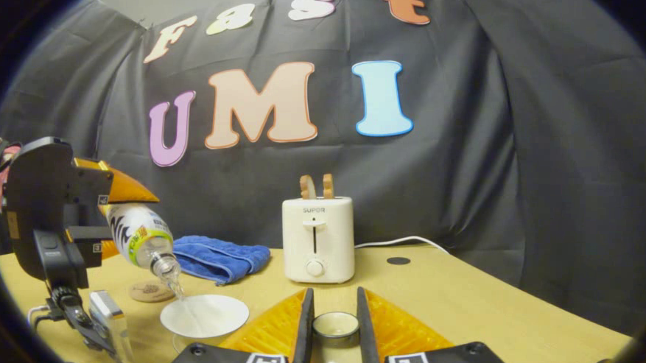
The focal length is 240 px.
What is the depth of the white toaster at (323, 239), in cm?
45.6
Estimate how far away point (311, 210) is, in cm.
42.2
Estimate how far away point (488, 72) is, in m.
0.639
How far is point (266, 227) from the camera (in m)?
0.775
